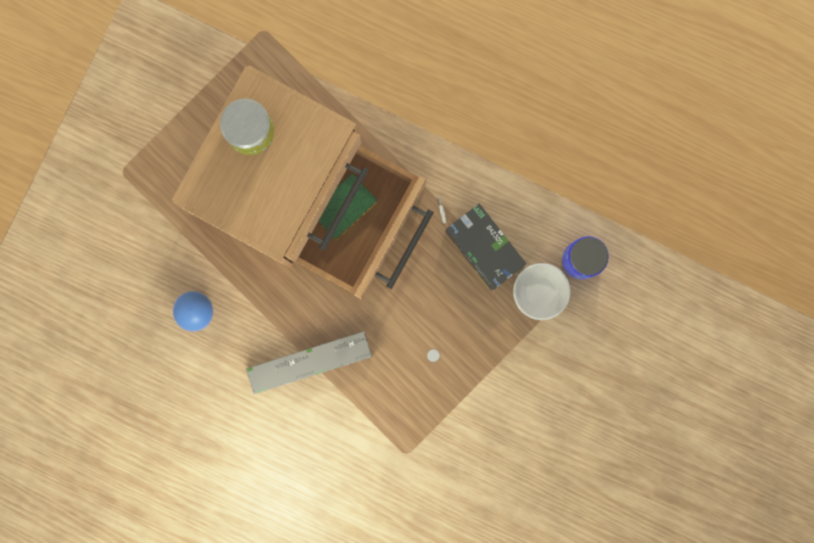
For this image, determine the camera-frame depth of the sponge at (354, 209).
3.16 m

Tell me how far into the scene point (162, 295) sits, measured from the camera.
3.21 m

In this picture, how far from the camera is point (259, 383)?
3.16 m

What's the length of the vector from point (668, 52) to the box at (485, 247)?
0.93 m

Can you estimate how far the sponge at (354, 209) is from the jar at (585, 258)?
0.39 m

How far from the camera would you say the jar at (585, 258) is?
3.07 m

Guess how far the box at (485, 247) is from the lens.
3.14 m

